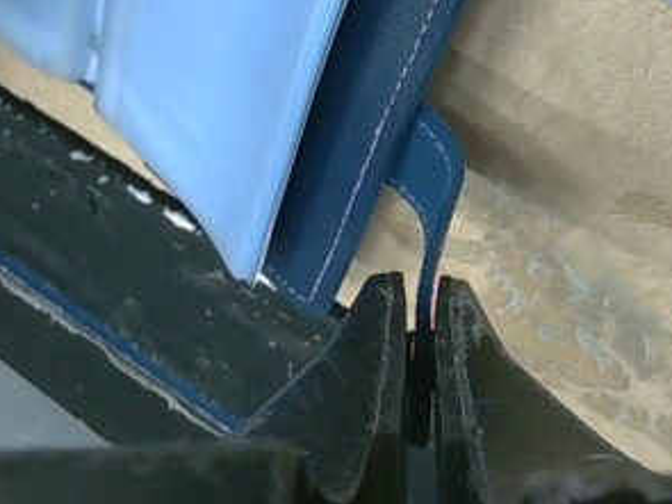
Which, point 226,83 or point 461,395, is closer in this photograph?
point 461,395

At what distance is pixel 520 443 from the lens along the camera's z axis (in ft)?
0.267

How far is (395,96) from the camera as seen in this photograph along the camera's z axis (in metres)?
0.158

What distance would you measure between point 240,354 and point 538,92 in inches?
4.85

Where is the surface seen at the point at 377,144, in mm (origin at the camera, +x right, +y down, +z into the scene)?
(8, -20, 164)

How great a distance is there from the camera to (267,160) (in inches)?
6.67

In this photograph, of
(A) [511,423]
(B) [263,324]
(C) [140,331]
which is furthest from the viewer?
(C) [140,331]

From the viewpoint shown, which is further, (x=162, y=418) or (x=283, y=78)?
(x=162, y=418)

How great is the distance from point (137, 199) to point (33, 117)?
0.039 metres

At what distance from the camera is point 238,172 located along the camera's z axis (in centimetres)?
17.8

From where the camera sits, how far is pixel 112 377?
0.930ft

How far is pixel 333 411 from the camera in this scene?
91mm

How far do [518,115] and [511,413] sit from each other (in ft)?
0.275

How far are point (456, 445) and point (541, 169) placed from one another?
0.092m

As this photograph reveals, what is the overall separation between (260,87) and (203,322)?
100mm

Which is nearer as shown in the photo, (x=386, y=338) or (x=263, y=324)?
(x=386, y=338)

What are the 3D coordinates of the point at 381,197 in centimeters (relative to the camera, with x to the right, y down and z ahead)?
(1.0, -1.2, 19.0)

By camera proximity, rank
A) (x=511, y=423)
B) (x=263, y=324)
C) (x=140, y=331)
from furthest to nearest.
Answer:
(x=140, y=331) > (x=263, y=324) > (x=511, y=423)

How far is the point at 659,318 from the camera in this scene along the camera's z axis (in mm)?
166

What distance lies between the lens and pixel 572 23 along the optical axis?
145 millimetres

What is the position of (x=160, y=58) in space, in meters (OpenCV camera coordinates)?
(-0.036, -0.040, 0.186)

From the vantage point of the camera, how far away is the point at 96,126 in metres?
0.234
